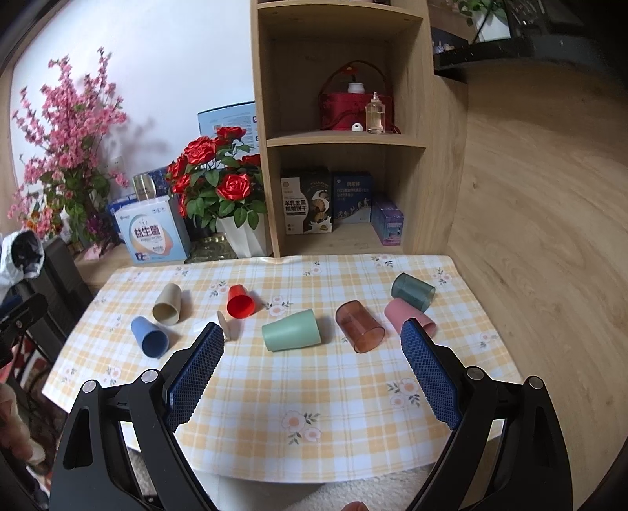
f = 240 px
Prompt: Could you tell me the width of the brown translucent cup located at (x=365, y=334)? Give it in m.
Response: 0.062 m

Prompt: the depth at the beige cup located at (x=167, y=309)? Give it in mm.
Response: 537 mm

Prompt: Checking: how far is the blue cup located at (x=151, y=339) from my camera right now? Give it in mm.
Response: 451 mm

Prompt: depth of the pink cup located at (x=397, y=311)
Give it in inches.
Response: 18.4 in

